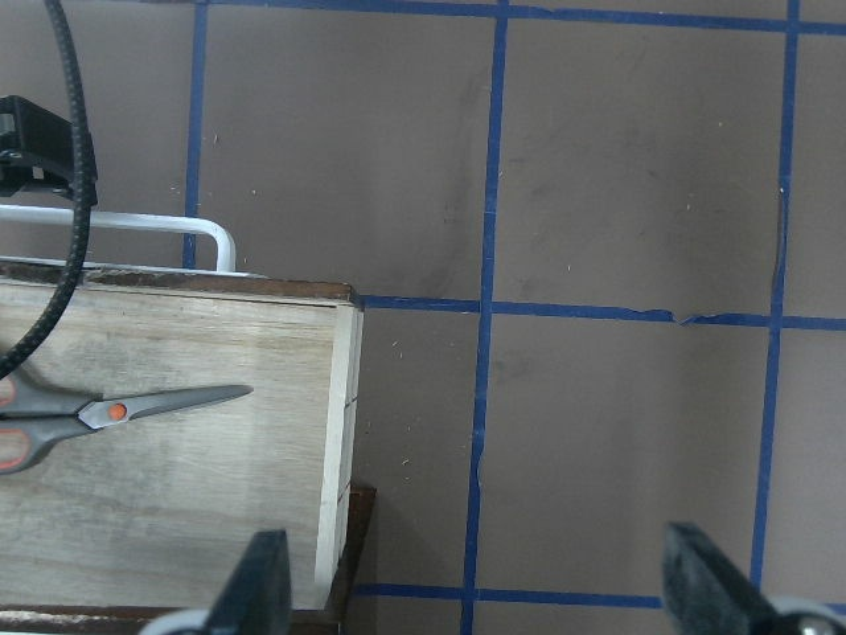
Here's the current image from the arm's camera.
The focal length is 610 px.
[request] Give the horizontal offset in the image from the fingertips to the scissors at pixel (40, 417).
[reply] 24.9 cm left
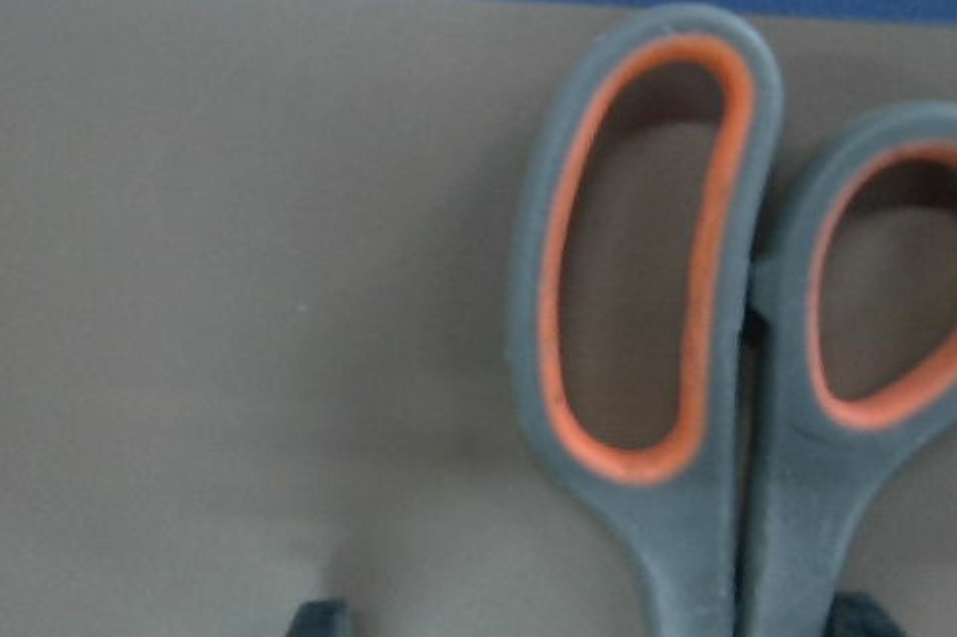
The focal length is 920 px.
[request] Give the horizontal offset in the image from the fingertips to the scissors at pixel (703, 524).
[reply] 1.7 cm right
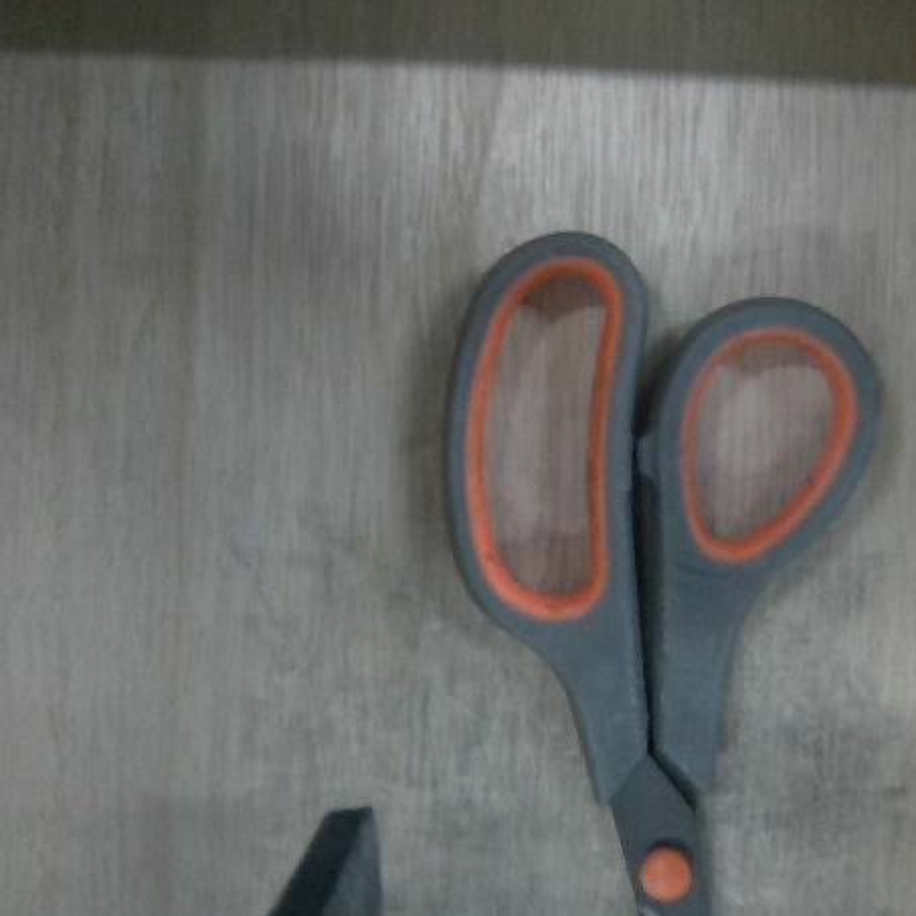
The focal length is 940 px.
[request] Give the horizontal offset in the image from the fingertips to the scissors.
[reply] 0.3 cm left
